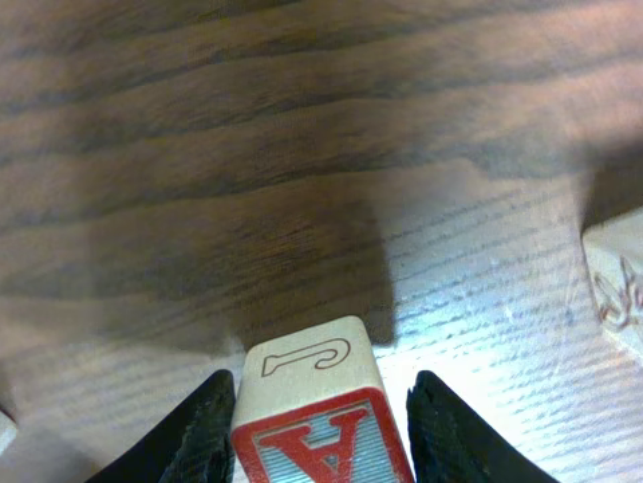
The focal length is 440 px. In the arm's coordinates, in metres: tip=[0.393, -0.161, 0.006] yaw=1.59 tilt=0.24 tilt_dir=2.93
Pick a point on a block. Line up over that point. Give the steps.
Block: pixel (314, 427)
Spot straight below the gripper: (314, 396)
Gap right in the picture ~ -0.001 m
Gap up in the picture ~ 0.004 m
Picture right, in the arm's axes = (cos(yaw), sin(yaw)) = (cos(1.59), sin(1.59)) = (-0.019, 1.000)
Picture up, in the arm's axes = (-sin(yaw), cos(yaw)) = (-1.000, -0.019)
Move = gap right * picture right + gap up * picture up = -0.001 * (-0.019, 1.000) + 0.004 * (-1.000, -0.019) = (-0.004, -0.001) m
New position = tip + move = (0.393, -0.161) + (-0.004, -0.001) = (0.389, -0.162) m
Distance to move = sqrt((-0.004)**2 + (-0.001)**2) = 0.004 m
Lined up to begin with (within 0.02 m)? 0.004 < 0.02, so yes
